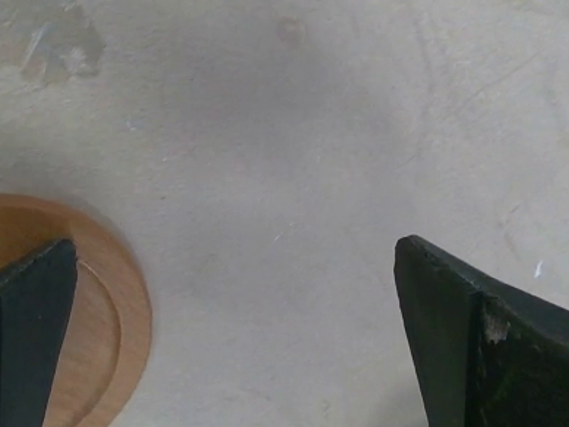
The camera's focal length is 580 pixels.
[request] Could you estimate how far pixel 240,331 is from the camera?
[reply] Pixel 240,331 sits 0.198 m from the camera.
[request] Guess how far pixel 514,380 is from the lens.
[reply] From the lens, pixel 514,380 is about 0.090 m away.
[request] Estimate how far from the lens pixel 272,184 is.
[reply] The depth of pixel 272,184 is 0.183 m.
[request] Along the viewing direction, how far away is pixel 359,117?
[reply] Seen from the camera, pixel 359,117 lies at a depth of 0.190 m.
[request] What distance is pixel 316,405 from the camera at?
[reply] From where the picture was taken, pixel 316,405 is about 0.230 m away.
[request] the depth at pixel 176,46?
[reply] In this image, the depth of pixel 176,46 is roughly 0.152 m.
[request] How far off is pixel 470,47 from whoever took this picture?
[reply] As far as I can tell, pixel 470,47 is 0.204 m from the camera.
